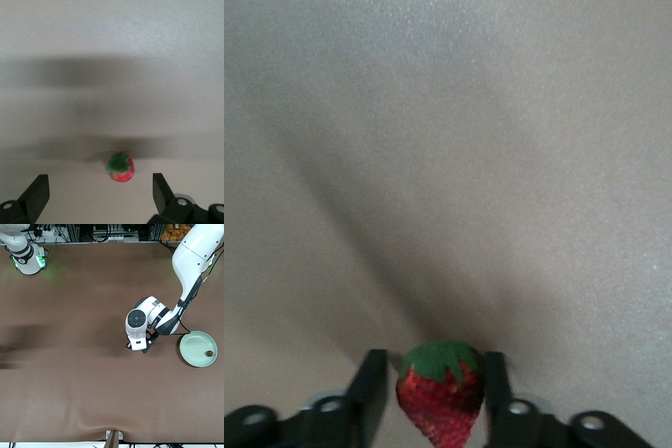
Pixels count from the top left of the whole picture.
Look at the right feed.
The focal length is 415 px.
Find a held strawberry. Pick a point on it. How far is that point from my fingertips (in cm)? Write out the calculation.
Where the fingertips would meet: at (434, 390), depth ≈ 16.4 cm
Held strawberry: at (439, 405), depth ≈ 13.7 cm
Forward = object depth - fingertip depth = 13.7 - 16.4 = -2.7 cm
Right of the fingertips ≈ 0.3 cm
Down from the fingertips ≈ -0.5 cm
Distance = sqrt(forward^2 + right^2 + down^2) = sqrt((-2.7)^2 + 0.3^2 + (-0.5)^2) = 2.8 cm
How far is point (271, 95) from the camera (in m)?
0.152
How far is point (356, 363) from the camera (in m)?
0.163
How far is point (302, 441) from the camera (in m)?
0.100
